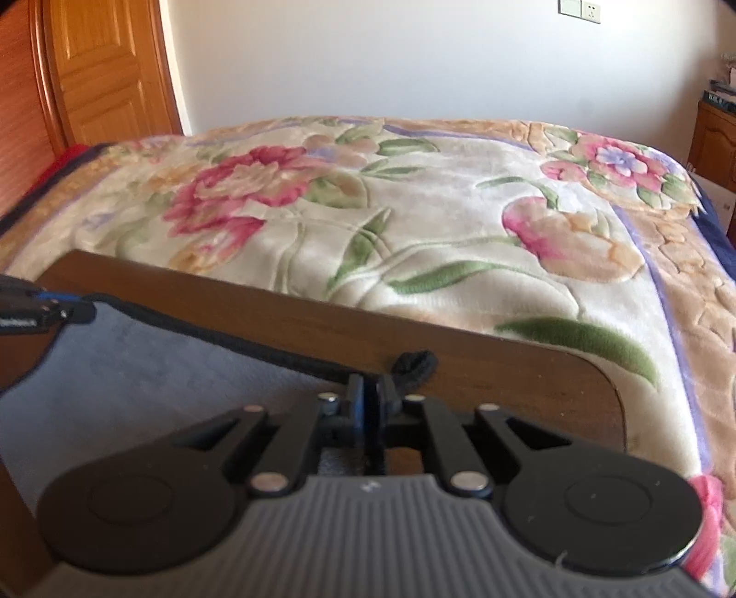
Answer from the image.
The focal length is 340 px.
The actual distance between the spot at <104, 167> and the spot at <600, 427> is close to 988 mm.
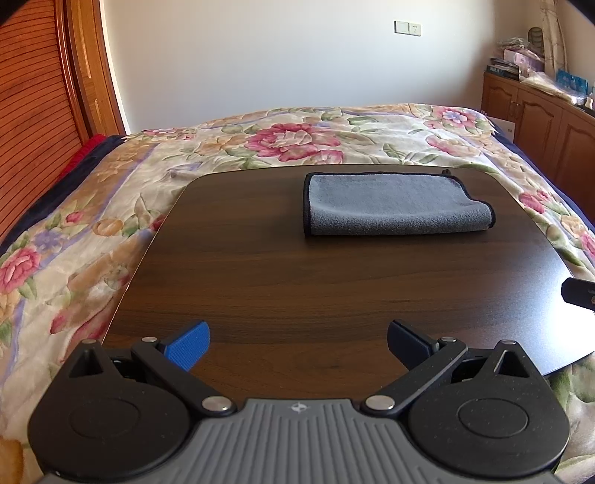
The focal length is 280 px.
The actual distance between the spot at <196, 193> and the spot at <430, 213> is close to 411 mm.
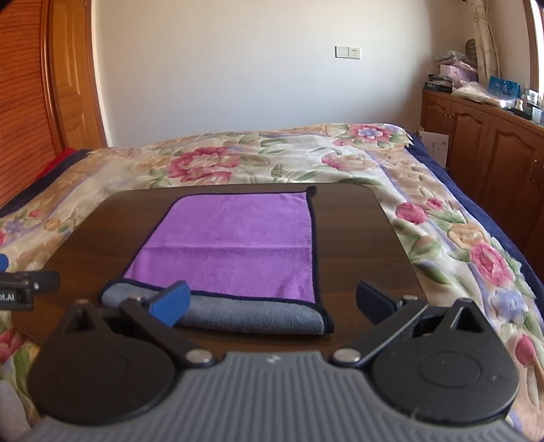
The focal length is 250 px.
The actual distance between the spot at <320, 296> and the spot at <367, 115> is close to 1659 mm.
